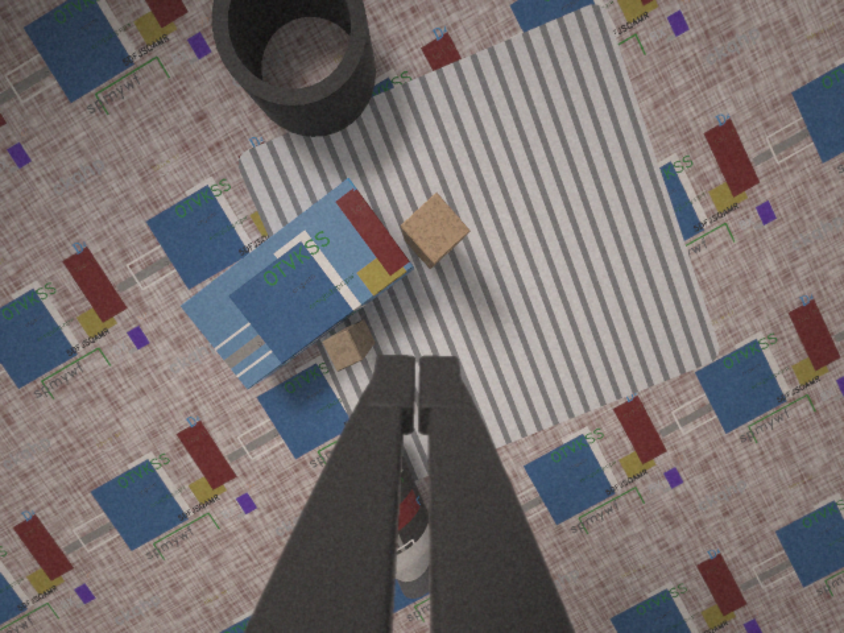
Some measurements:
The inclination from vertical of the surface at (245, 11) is 0 deg.
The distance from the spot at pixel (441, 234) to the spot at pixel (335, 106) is 12.0 cm.
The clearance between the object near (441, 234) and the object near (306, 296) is 0.7 cm.
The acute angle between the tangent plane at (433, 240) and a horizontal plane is 0 deg.
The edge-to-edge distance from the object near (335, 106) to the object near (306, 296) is 4.7 cm.
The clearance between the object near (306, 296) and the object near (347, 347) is 0.5 cm.
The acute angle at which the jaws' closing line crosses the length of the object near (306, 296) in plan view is 38 deg.
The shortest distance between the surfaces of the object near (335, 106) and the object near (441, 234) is 9.2 cm.
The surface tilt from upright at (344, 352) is 90 deg.
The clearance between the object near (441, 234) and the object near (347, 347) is 6.6 cm.
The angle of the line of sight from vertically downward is 5 deg.
